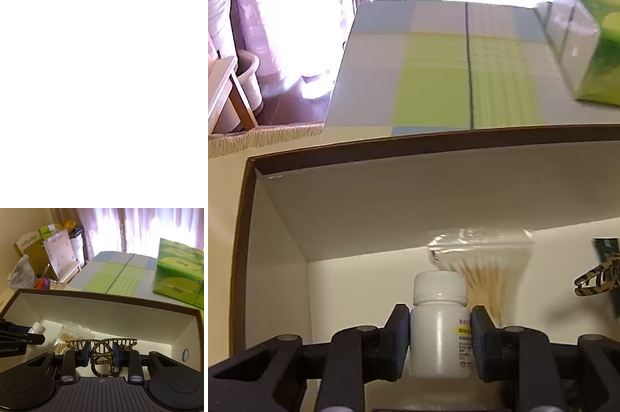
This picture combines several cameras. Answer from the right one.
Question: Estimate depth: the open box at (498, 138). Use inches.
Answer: Approximately 7.0in.

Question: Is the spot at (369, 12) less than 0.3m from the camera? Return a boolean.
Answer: False

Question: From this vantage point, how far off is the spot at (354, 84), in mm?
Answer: It's about 377mm away.

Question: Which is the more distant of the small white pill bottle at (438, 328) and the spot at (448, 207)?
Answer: The spot at (448, 207) is deeper.

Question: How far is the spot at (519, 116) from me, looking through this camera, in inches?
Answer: About 13.9in.

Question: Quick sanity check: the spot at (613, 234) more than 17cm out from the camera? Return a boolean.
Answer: True

